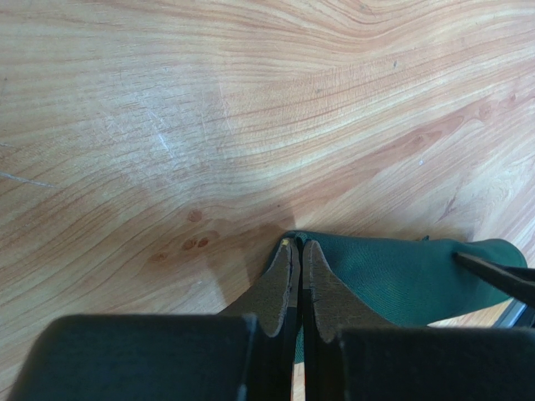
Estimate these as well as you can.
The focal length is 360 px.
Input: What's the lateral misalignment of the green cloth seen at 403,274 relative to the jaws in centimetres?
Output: Right by 5.6 cm
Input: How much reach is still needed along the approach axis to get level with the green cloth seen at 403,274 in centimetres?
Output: 1.7 cm
